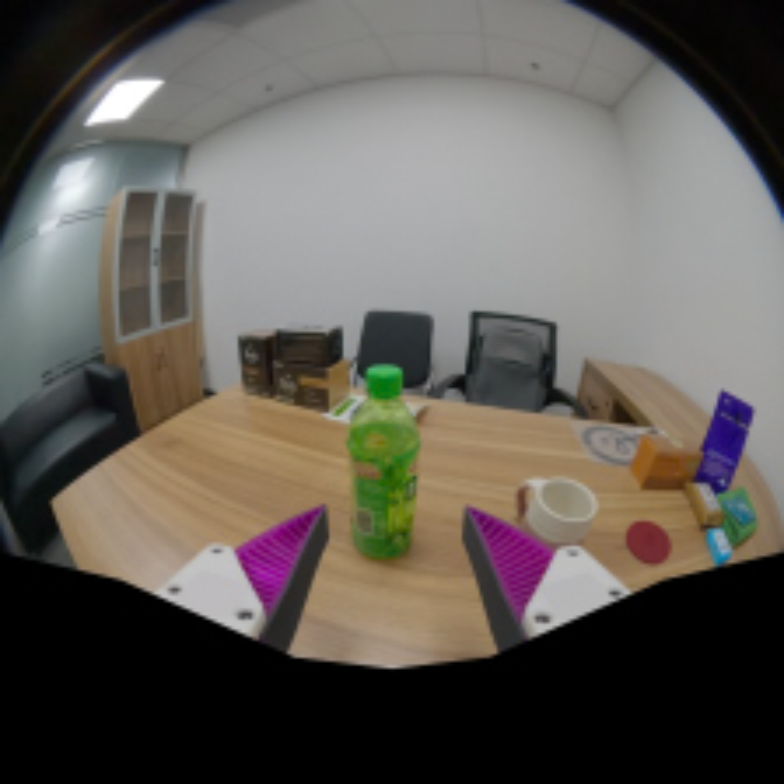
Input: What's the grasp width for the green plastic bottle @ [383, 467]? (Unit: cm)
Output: ~5.6cm
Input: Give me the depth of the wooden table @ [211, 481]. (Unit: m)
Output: ~0.406m
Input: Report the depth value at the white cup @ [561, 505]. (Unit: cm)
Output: ~31.3cm
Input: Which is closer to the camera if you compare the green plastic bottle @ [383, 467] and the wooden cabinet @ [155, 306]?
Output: the green plastic bottle
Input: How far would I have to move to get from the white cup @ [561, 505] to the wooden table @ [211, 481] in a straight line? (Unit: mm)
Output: ~502mm
